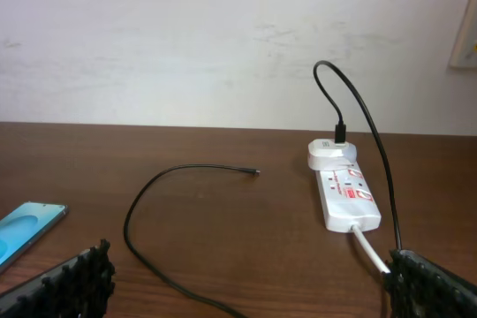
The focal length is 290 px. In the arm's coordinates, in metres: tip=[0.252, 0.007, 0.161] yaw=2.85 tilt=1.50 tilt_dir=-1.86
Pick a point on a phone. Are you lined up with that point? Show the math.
Phone: pixel (2, 243)
Going straight down, the gripper lands: below the image
Error right in the image: about -0.286 m
Error up in the image: about 0.167 m
Image right, in the arm's axes = (cos(yaw), sin(yaw)) = (cos(2.85), sin(2.85)) = (-0.958, 0.287)
Image up, in the arm's axes = (-sin(yaw), cos(yaw)) = (-0.287, -0.958)
Move = error right * image right + error up * image up = -0.286 * (-0.958, 0.287) + 0.167 * (-0.287, -0.958) = (0.226, -0.242) m
Goal = tip + move = (0.252, 0.007) + (0.226, -0.242) = (0.478, -0.235) m
Distance to move = sqrt(0.226^2 + (-0.242)^2) = 0.331 m
Lined up (within 0.02 m)? 0.331 >= 0.02, so no
